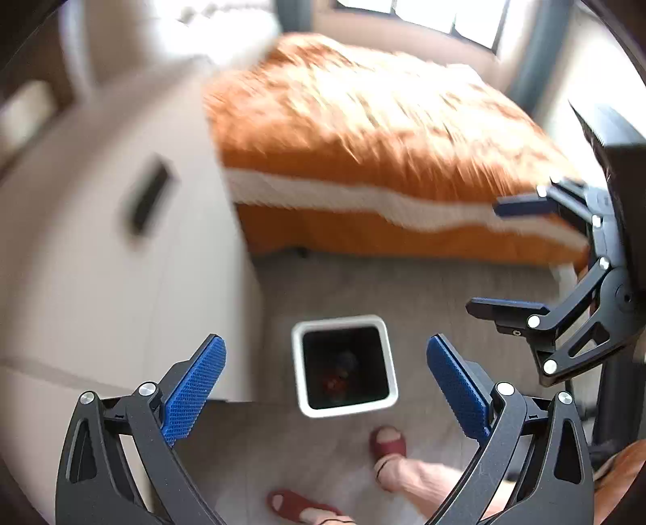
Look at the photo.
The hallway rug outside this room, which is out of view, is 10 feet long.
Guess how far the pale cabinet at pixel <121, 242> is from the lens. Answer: The pale cabinet at pixel <121, 242> is at a depth of 13.5 centimetres.
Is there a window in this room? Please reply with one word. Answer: Yes
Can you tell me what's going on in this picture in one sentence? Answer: Black gripper jaws with blue pads are seen from above in a bedroom, with an open-topped white-rimmed container on the grey floor, a bed with an orange cover, a pale cabinet and someone's feet in dark red sandals.
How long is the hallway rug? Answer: 10 feet
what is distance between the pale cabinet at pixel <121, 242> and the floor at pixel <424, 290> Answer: distance from the pale cabinet at pixel <121, 242> to the floor at pixel <424, 290> is roughly 95.3 centimetres
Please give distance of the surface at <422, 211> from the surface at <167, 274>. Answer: A string stretched from the surface at <422, 211> to the surface at <167, 274> would measure 56.6 centimetres.
